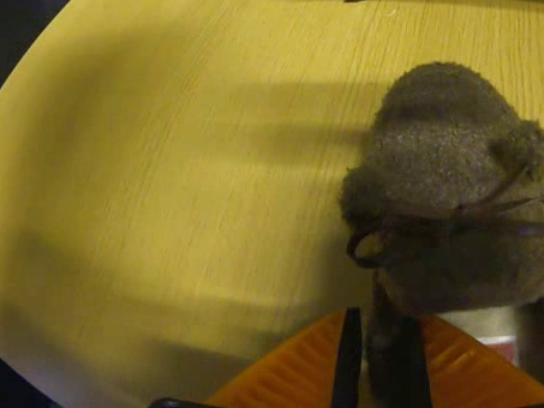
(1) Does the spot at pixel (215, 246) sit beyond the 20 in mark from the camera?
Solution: No
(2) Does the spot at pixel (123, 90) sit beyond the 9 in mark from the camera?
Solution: Yes
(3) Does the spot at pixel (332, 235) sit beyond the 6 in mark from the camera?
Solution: Yes
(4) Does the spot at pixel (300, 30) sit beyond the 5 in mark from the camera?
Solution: Yes
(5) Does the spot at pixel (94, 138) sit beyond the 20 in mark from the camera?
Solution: No
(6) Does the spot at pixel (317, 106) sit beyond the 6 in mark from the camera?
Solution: Yes
